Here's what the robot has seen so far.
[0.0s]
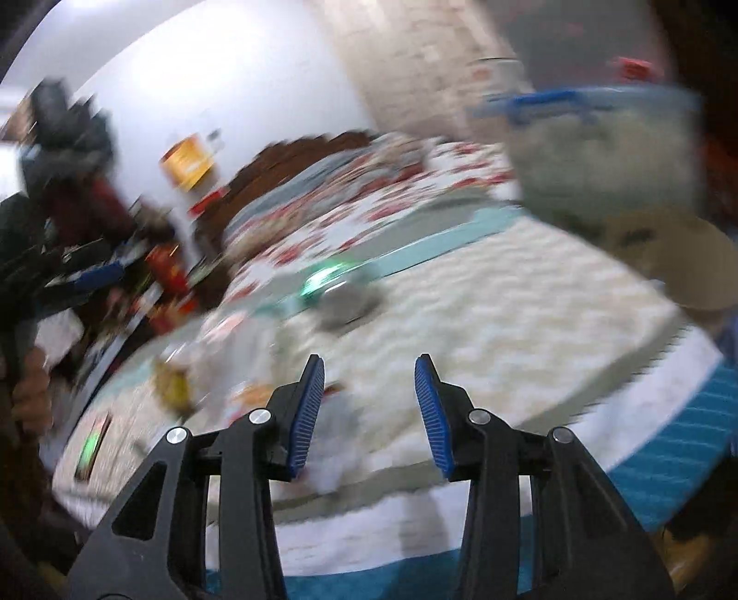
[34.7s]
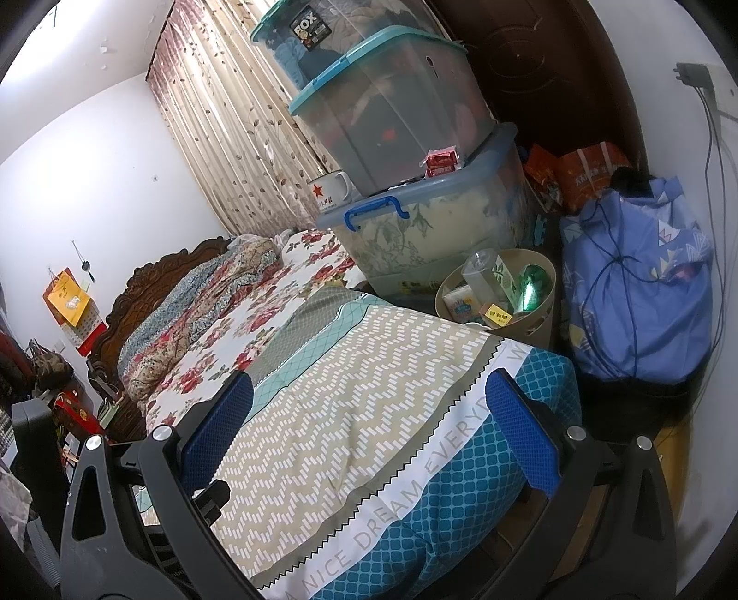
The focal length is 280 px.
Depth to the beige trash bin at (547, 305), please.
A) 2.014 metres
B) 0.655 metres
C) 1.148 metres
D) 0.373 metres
D
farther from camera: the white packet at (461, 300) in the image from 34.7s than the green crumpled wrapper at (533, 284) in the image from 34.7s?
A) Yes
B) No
A
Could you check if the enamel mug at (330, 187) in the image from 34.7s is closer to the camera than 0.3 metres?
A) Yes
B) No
B
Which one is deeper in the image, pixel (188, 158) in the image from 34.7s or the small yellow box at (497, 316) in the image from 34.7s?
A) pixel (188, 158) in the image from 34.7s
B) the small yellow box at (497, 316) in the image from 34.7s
A
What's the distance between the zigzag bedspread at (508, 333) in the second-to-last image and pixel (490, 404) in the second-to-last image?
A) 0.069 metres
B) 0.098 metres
A
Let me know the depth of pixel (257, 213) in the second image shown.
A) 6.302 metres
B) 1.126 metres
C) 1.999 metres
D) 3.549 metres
C
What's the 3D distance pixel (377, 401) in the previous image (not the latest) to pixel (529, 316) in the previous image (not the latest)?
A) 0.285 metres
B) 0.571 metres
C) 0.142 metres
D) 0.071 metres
C
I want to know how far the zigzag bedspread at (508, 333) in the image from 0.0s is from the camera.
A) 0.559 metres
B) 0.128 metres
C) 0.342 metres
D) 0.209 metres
D
